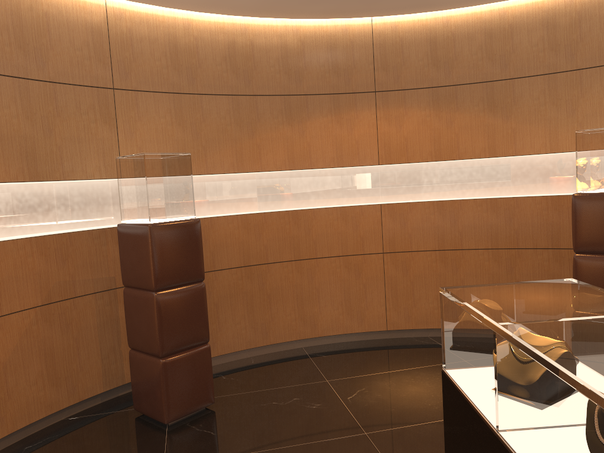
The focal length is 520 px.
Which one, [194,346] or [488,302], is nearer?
[488,302]

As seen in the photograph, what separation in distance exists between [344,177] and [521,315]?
3706mm

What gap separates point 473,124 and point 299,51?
74.2 inches

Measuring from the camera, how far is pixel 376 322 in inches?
218

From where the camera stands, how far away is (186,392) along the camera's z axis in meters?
3.90

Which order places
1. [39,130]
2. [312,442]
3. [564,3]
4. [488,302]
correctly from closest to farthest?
[488,302] → [312,442] → [39,130] → [564,3]

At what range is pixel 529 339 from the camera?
1546 millimetres

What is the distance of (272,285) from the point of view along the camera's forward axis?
5286 mm

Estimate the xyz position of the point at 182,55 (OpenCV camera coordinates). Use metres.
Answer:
(-1.09, -1.56, 4.76)

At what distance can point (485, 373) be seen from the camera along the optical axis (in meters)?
1.83

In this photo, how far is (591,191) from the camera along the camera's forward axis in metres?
4.15

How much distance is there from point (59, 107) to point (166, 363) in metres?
2.11

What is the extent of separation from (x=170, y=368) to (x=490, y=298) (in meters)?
2.54

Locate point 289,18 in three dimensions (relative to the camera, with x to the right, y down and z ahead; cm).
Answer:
(-12, -202, 507)

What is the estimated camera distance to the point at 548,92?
495cm

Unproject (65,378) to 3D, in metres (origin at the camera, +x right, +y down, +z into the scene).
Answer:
(-1.83, 1.18, 4.05)

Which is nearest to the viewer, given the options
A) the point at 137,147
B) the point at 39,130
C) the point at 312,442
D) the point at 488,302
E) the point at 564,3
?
the point at 488,302

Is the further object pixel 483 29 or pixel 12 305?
pixel 483 29

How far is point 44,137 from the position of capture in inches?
154

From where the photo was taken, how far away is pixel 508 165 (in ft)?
17.0

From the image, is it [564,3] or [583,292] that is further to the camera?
[564,3]

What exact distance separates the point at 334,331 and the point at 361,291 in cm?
51

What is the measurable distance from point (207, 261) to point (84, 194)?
1291mm
